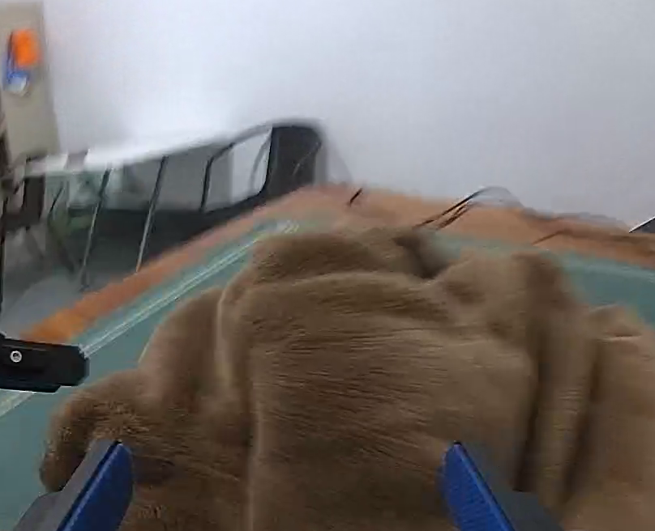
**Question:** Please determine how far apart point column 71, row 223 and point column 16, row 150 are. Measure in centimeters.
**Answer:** 69.7 centimeters.

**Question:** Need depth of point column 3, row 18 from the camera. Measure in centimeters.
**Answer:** 255.6 centimeters.

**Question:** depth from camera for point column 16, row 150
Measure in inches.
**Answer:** 114.2 inches.

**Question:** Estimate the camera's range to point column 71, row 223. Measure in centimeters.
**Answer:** 299.8 centimeters.

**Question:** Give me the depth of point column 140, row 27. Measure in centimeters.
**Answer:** 254.2 centimeters.

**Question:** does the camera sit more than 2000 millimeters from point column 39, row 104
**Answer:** Yes.

